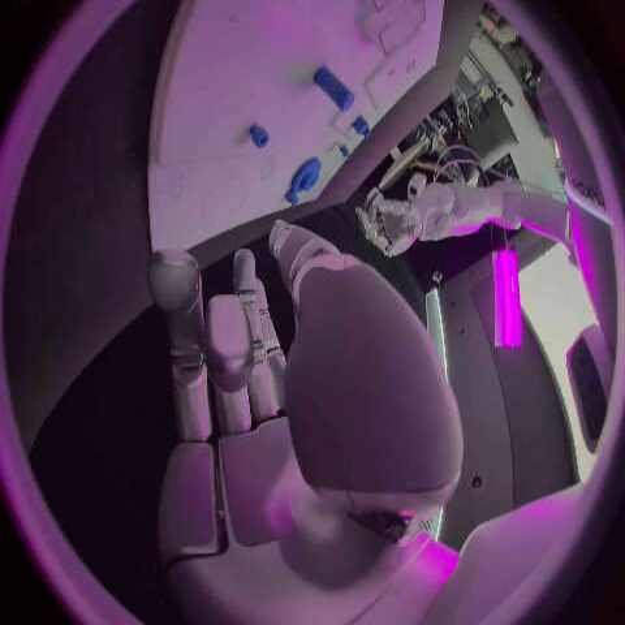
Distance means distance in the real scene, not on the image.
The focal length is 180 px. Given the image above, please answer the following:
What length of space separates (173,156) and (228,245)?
0.728 ft

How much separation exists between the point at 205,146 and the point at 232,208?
106 mm

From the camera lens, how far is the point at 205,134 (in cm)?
9.2

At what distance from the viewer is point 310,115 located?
154 mm

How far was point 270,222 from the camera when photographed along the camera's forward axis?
1.208ft

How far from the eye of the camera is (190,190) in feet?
0.420

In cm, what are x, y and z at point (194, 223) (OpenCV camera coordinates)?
(-13.0, -8.1, 16.7)

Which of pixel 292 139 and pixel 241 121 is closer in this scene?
pixel 241 121

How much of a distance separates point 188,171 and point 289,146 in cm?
13.0

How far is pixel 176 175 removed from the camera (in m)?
0.102

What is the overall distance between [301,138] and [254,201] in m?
0.097

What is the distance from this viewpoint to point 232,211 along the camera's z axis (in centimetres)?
21.0

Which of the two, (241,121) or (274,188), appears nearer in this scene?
(241,121)

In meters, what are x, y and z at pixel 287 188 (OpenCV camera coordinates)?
(-0.036, -0.171, 0.274)

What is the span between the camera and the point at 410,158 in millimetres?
1241

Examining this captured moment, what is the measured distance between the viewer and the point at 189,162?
4.03 inches
